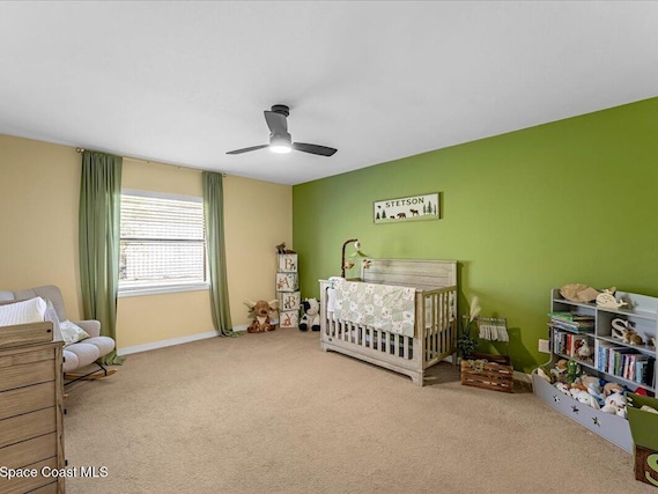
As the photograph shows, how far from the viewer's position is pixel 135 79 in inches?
82.5

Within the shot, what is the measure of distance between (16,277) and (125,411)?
201 cm

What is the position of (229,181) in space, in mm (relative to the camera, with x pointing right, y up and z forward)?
(-1546, 1022, 4861)

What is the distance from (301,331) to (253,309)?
834mm

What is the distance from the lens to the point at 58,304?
310 cm

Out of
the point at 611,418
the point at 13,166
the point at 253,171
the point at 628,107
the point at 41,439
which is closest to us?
the point at 41,439

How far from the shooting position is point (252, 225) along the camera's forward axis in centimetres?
515

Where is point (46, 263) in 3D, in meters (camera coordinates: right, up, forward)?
(-3.05, -0.18, 3.34)

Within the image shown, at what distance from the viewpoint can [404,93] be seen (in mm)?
2358

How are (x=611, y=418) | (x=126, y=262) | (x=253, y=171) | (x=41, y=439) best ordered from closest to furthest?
(x=41, y=439) < (x=611, y=418) < (x=126, y=262) < (x=253, y=171)

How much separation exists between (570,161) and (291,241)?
13.3 feet

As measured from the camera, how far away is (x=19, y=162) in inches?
126

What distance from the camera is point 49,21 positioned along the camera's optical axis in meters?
1.56

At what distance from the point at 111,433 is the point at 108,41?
251cm

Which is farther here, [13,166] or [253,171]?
[253,171]

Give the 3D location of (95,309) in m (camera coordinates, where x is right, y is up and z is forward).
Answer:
(-2.68, -0.71, 3.55)

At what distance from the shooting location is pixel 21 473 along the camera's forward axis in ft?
4.49

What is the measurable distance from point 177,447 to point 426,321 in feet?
7.47

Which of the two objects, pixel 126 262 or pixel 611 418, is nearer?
pixel 611 418

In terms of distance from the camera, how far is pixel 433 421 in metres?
2.38

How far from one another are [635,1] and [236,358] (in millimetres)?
4179

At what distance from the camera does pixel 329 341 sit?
13.0 feet

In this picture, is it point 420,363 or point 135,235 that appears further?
point 135,235
